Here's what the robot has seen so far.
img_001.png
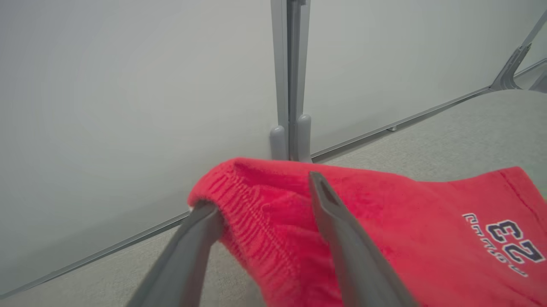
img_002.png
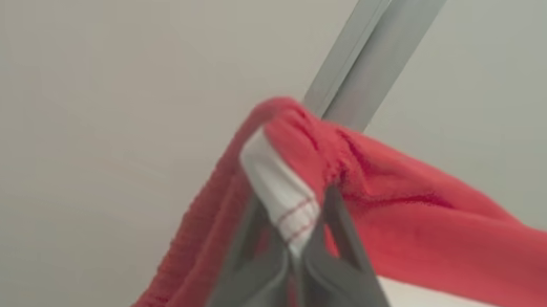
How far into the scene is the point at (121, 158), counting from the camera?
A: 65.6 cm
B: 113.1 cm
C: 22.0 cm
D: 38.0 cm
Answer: D: 38.0 cm
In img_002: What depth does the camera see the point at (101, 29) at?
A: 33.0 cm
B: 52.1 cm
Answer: A: 33.0 cm
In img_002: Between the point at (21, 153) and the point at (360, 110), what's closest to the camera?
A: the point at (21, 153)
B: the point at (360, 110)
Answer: A: the point at (21, 153)
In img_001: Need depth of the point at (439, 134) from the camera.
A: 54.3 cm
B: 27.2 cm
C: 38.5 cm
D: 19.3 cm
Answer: B: 27.2 cm
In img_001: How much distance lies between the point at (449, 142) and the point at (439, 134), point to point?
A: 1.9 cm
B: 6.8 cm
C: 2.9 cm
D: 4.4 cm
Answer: A: 1.9 cm
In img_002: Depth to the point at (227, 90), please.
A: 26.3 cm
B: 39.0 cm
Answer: B: 39.0 cm
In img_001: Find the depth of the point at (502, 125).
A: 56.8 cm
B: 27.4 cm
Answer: B: 27.4 cm
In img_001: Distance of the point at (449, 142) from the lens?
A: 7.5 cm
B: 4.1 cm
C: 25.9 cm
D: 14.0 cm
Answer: C: 25.9 cm
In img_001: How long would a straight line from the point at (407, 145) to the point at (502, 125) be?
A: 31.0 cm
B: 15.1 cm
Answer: B: 15.1 cm
